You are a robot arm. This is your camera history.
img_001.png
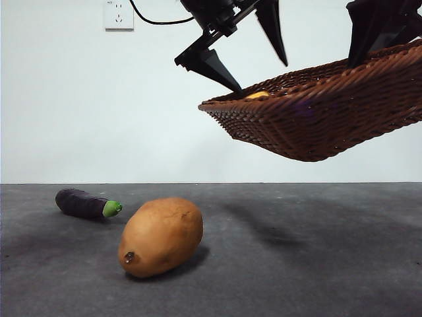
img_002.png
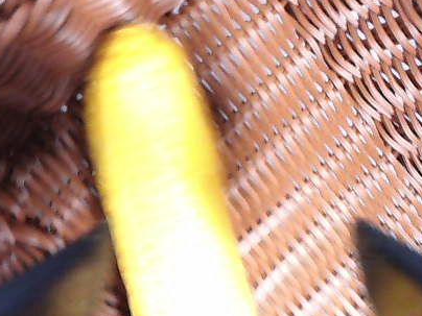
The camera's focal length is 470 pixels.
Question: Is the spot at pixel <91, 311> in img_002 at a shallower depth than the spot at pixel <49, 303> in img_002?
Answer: No

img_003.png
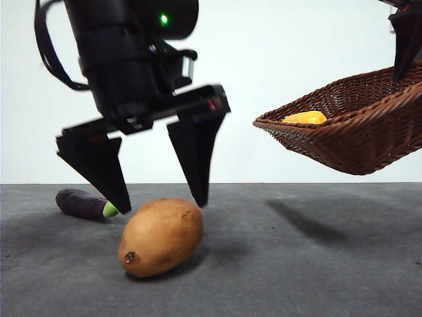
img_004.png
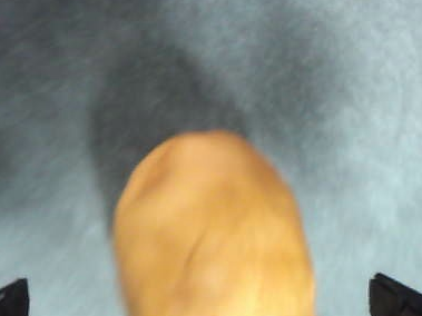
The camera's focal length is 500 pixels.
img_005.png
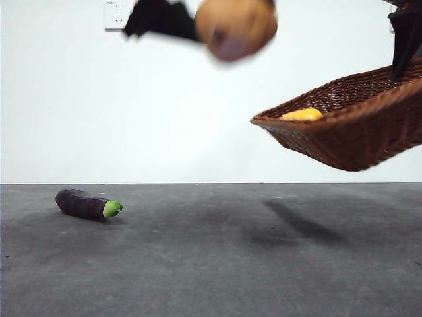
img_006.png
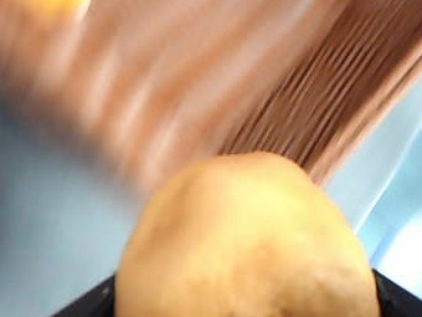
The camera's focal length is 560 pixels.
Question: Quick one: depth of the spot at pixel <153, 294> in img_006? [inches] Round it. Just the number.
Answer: 4

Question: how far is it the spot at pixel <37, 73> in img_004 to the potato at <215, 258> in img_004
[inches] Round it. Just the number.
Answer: 4

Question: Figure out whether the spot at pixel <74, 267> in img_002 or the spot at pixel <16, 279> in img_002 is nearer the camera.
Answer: spot at pixel <16, 279> in img_002

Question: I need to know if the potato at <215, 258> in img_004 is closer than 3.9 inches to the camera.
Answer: No

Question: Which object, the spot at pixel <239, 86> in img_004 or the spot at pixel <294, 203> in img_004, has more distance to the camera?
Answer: spot at pixel <239, 86> in img_004

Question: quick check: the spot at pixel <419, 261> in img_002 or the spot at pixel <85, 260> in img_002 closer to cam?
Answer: spot at pixel <419, 261> in img_002

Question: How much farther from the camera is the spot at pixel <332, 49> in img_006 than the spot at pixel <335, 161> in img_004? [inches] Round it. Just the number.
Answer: 6

